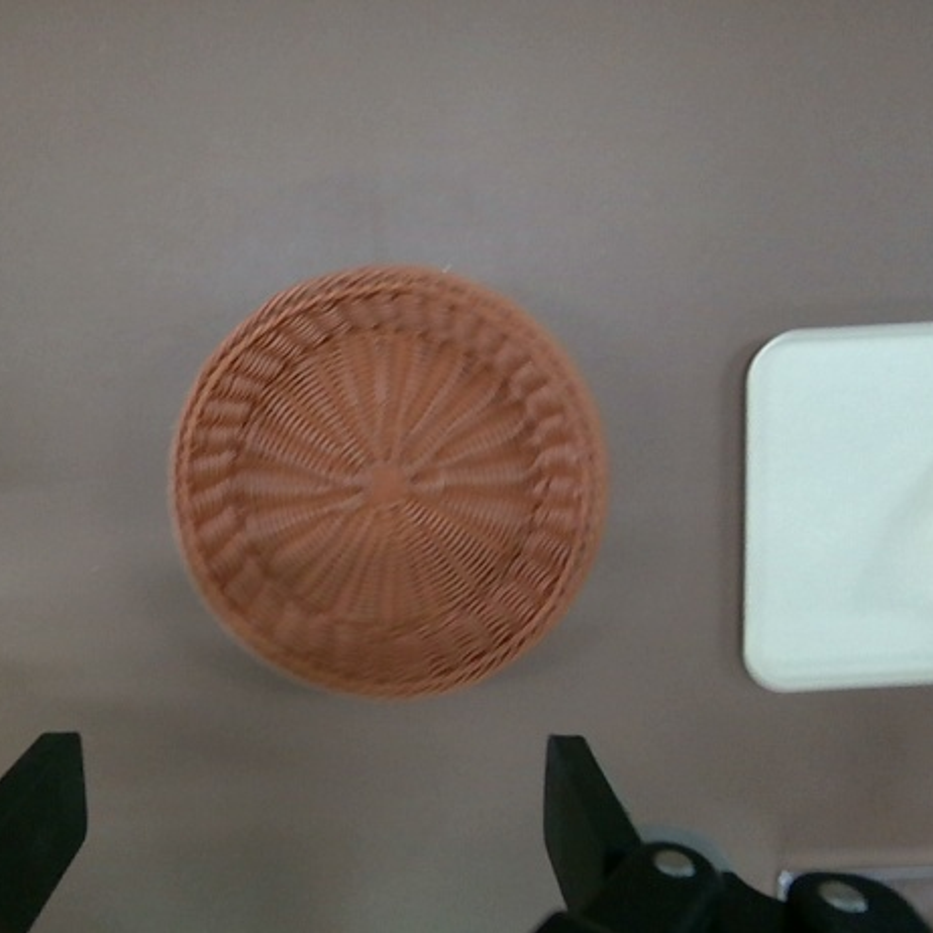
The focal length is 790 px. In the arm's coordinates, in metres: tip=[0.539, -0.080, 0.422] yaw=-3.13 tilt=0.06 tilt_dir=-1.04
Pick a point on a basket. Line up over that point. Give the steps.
Basket: pixel (388, 463)
Going straight down, the gripper lands at: (376, 504)
Error right in the picture: about 0.009 m
Error up in the picture: about 0.030 m
Picture right, in the arm's axes = (cos(yaw), sin(yaw)) = (cos(-3.13), sin(-3.13)) = (-1.000, -0.012)
Picture up, in the arm's axes = (-sin(yaw), cos(yaw)) = (0.012, -1.000)
Move = error right * picture right + error up * picture up = 0.009 * (-1.000, -0.012) + 0.030 * (0.012, -1.000) = (-0.009, -0.030) m
Target = tip + move = (0.539, -0.080) + (-0.009, -0.030) = (0.530, -0.110) m
Distance to move = sqrt((-0.009)^2 + (-0.030)^2) = 0.031 m
Lined up before the move (within 0.02 m)? 0.031 >= 0.02, so no
